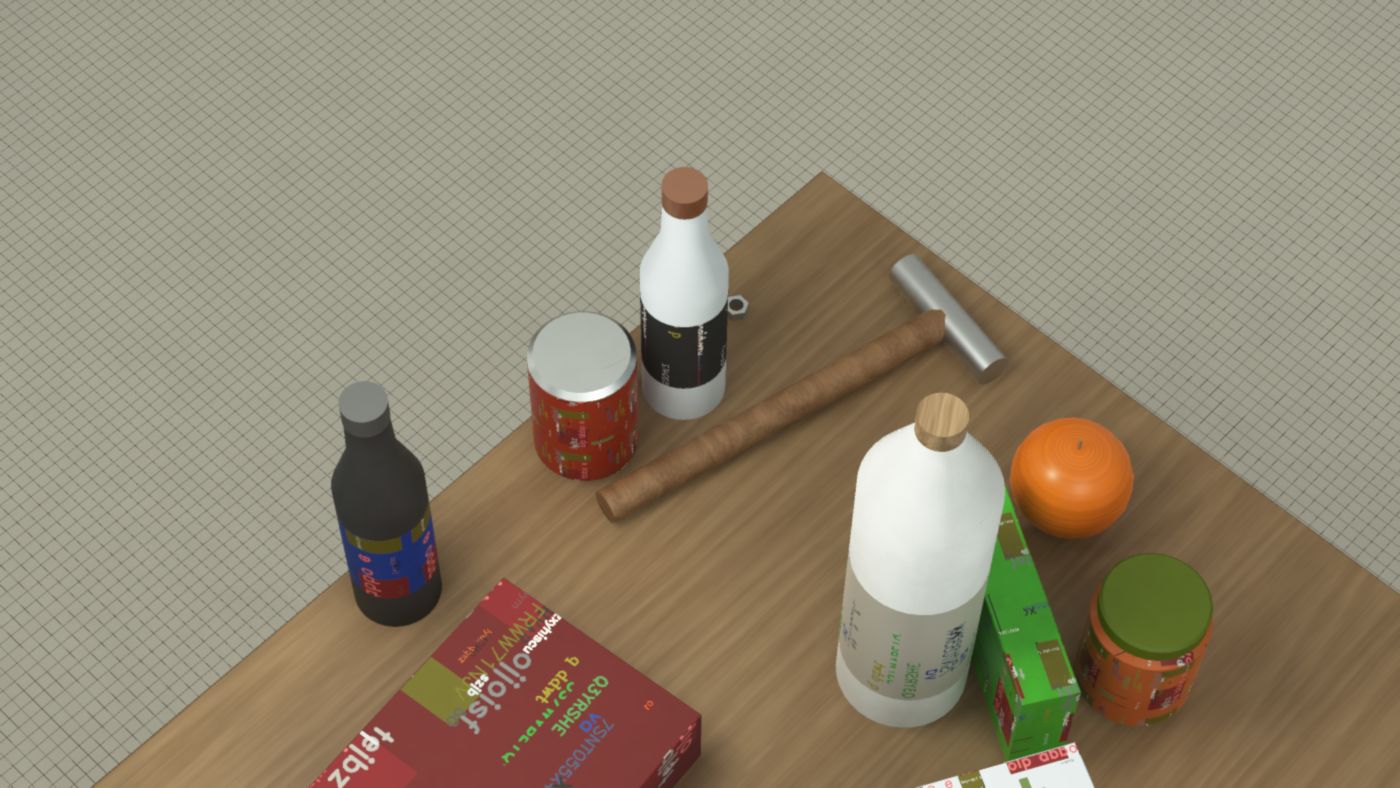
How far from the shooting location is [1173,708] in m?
1.647

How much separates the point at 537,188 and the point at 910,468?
1.489 metres

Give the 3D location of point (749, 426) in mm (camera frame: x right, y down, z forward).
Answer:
(35, 23, 1759)

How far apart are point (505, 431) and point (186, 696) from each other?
0.441 metres

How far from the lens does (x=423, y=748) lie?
5.186 feet

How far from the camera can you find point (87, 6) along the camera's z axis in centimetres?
302.3

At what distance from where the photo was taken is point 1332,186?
288.7cm

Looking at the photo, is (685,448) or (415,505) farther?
(685,448)

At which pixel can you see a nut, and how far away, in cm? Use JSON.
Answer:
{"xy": [740, 303], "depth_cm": 184.3}

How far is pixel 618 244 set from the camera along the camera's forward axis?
2832 millimetres

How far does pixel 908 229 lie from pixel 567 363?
122.0 cm

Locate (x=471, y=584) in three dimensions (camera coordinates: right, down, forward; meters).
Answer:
(-0.156, 0.130, 1.715)

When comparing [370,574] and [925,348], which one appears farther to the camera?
[925,348]

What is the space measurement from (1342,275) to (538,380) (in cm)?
141.3

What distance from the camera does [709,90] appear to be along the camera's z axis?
2959 mm

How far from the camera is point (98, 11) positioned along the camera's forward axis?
3019mm

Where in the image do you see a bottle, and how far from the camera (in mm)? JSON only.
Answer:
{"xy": [684, 304], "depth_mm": 1674}

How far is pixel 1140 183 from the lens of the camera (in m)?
2.887

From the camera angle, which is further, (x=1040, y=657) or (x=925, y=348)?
(x=925, y=348)
